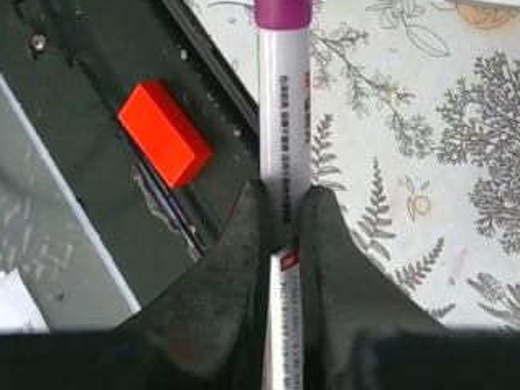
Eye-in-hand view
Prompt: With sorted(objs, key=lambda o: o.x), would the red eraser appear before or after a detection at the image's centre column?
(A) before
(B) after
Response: (A) before

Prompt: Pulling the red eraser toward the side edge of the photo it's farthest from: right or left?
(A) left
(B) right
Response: (B) right

